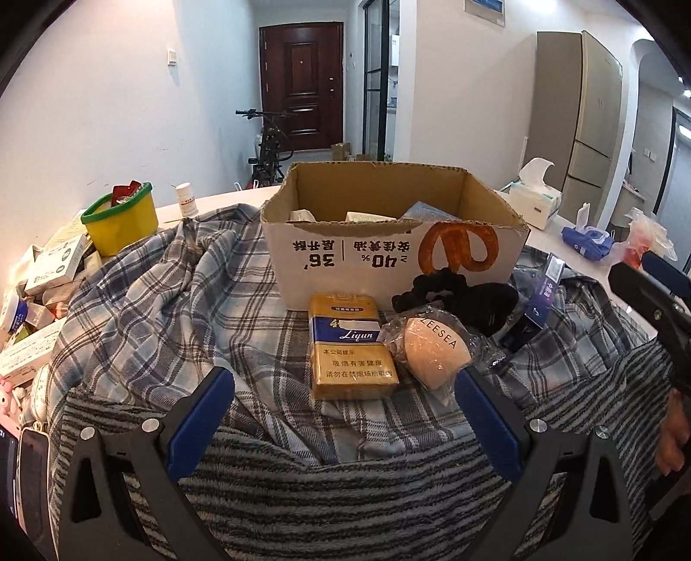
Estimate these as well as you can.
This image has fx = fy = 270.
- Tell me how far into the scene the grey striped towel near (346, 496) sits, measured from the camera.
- 93 mm
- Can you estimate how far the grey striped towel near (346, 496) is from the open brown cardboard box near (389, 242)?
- 162 mm
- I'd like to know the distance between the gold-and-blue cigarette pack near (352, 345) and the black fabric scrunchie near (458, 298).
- 85 mm
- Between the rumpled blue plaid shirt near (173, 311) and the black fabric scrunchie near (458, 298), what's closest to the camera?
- the black fabric scrunchie
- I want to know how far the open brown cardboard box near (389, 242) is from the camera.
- 188 mm
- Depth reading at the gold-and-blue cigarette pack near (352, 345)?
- 177 mm
